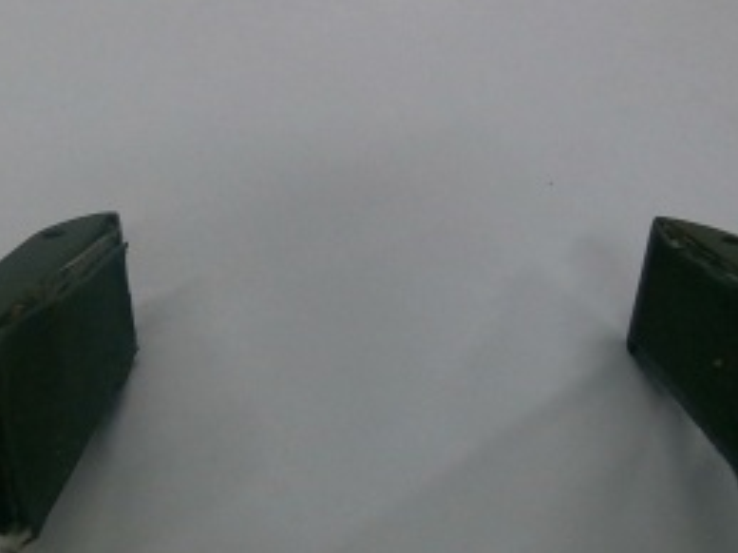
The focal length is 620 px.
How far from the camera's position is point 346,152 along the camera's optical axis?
12.7cm

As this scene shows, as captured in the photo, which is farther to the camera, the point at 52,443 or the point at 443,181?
the point at 443,181

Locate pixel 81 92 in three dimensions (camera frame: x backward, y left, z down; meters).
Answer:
(-0.128, 0.061, -0.039)

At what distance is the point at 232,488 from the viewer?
9.1cm

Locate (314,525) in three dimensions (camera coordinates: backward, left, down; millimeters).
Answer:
(-89, 8, 36)

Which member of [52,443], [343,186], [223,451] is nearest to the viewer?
[52,443]

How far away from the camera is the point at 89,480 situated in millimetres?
90

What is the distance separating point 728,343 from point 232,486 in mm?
70

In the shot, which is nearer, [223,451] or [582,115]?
[223,451]

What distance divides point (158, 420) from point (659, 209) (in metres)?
0.10

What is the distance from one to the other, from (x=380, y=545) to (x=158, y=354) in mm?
43

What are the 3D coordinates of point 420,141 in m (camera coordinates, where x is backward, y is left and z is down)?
(-0.128, -0.010, -0.028)

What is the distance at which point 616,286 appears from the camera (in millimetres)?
108

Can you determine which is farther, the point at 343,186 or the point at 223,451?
the point at 343,186

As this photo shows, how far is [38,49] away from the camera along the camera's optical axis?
0.14 meters

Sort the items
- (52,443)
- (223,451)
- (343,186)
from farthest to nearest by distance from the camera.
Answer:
(343,186), (223,451), (52,443)

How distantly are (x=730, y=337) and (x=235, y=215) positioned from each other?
0.259 ft

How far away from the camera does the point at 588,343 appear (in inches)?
4.24

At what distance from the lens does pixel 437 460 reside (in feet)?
0.31

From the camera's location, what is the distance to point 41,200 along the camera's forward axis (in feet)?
0.35

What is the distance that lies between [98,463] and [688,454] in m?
0.09

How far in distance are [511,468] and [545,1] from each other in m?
0.12

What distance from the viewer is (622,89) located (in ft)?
0.45
